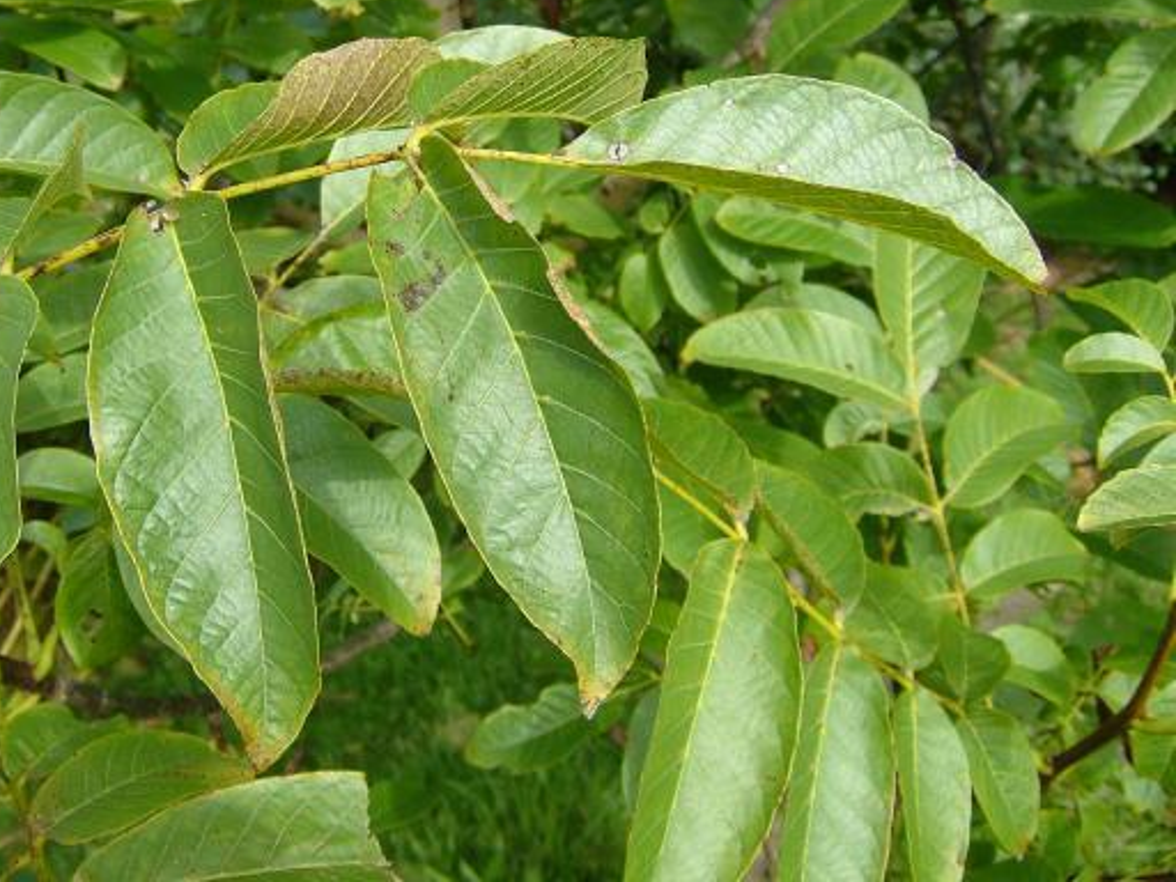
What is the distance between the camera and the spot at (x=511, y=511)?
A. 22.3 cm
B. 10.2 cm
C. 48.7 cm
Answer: C.
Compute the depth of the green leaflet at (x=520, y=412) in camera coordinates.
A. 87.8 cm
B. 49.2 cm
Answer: B.
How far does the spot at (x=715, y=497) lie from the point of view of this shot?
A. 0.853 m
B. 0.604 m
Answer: B.
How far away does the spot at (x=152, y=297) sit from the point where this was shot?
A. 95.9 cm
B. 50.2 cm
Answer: B.
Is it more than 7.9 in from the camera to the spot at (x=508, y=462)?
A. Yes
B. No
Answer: A.
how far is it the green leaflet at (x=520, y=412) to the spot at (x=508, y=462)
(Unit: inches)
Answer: 0.5 in
